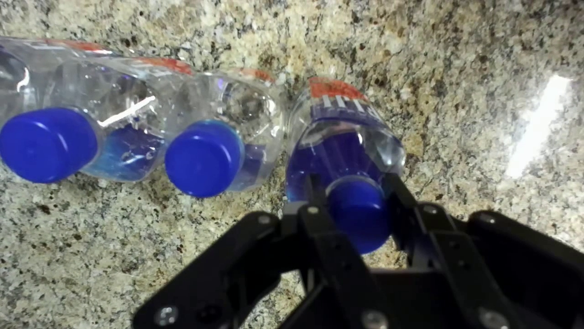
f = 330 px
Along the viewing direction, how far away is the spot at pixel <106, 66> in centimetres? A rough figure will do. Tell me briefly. 18 cm from the camera.
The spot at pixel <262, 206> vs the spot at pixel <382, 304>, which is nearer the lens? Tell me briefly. Pretty sure it's the spot at pixel <382, 304>.
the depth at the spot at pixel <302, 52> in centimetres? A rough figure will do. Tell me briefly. 30 cm, roughly.
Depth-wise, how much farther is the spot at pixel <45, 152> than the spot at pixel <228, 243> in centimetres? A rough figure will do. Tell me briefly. Around 3 cm, I think.
